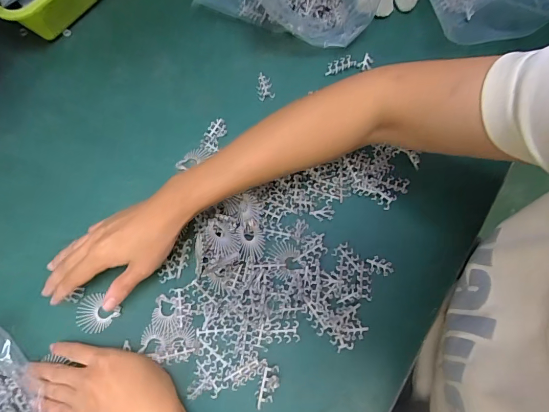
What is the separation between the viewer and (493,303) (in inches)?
10.67

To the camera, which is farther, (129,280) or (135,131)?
(135,131)

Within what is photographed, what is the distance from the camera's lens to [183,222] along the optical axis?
13.14 inches

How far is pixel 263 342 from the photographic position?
0.367 metres

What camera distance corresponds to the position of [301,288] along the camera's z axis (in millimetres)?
380

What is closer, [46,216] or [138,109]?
[46,216]

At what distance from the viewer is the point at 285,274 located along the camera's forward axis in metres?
0.388

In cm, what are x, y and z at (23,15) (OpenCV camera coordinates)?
(-31.6, -24.0, 45.8)

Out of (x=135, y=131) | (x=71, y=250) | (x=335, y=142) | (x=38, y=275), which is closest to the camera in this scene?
(x=335, y=142)

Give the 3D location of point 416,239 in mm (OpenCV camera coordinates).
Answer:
(152, 36, 391)

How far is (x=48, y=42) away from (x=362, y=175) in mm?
478

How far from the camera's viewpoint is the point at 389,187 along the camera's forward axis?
41.7cm

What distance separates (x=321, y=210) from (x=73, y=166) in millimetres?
303

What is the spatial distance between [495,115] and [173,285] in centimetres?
33.3

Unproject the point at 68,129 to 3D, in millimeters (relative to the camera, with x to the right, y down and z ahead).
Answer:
(-260, -97, 459)

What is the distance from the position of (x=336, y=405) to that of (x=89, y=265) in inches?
10.45

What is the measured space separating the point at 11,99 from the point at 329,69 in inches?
16.60

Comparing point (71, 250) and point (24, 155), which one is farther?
point (24, 155)

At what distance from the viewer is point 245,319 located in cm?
37.3

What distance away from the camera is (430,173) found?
41.7 cm

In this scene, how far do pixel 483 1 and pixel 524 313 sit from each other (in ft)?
1.471

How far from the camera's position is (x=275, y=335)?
0.368 meters

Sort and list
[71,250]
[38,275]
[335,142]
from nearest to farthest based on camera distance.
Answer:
[335,142] → [71,250] → [38,275]
